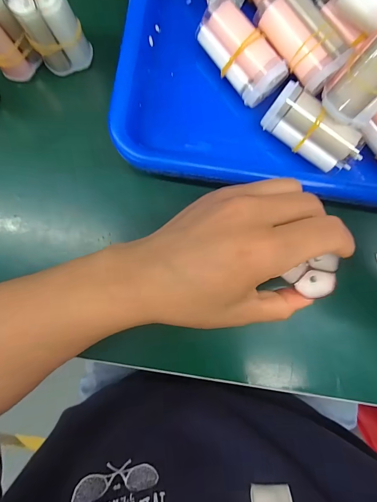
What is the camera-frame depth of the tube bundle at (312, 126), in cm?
21.0
